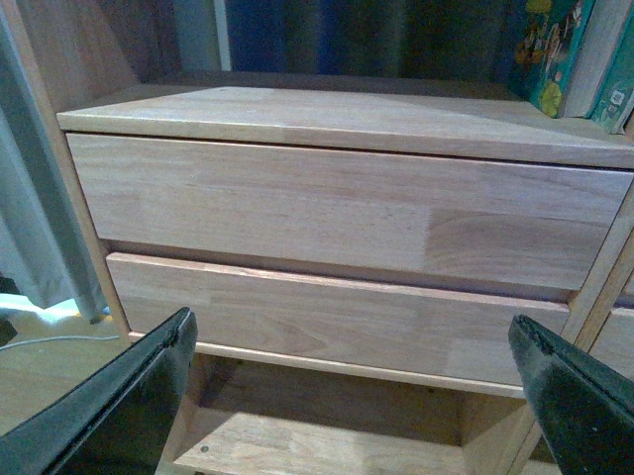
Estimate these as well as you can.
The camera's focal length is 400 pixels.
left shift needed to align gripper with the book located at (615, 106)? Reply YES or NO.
NO.
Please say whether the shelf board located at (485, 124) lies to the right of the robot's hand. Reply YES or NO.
YES.
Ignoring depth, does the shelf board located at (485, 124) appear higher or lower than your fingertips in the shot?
In the shot, the shelf board located at (485, 124) appears higher than the fingertips.
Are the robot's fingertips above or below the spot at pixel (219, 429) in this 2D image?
In the 2D image, the robot's fingertips are above the spot at pixel (219, 429).
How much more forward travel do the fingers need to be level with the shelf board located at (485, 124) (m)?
That'd be 0.310m.
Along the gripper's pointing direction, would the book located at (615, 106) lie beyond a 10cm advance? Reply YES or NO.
YES.
